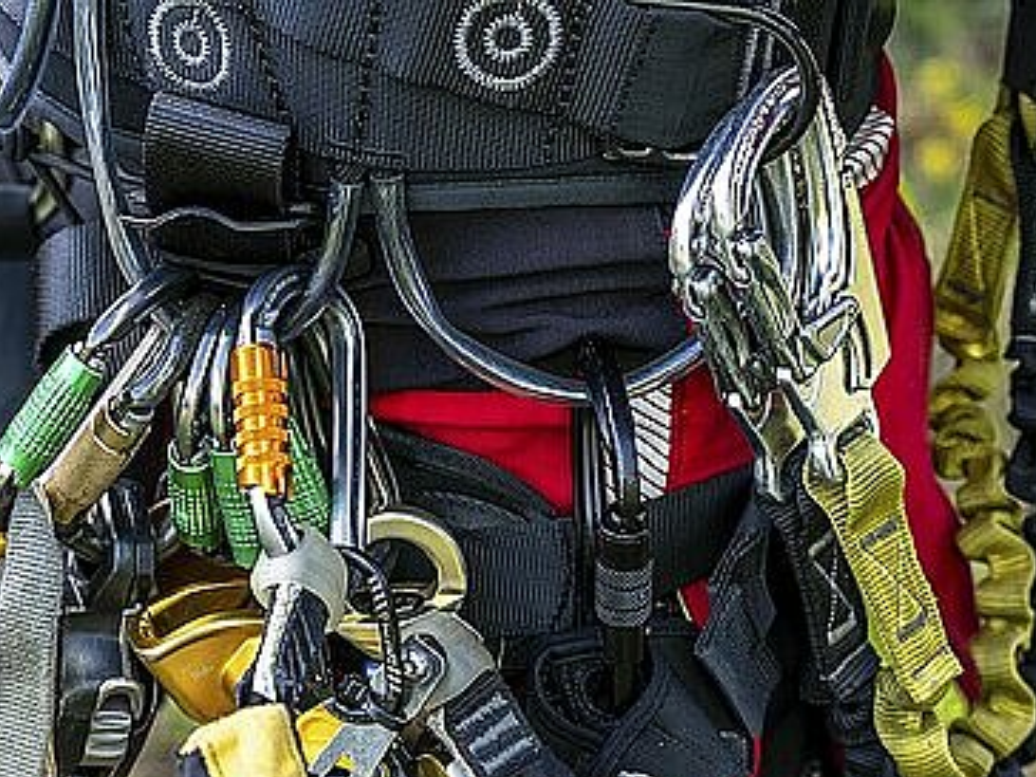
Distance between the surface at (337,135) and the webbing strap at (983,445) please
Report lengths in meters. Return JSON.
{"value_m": 0.36}
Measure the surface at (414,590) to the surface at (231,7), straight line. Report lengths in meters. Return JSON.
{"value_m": 0.21}
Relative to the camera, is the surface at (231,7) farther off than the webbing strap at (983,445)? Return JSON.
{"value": false}
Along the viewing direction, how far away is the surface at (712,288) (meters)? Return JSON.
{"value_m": 1.23}
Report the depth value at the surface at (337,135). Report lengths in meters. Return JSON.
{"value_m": 1.24}
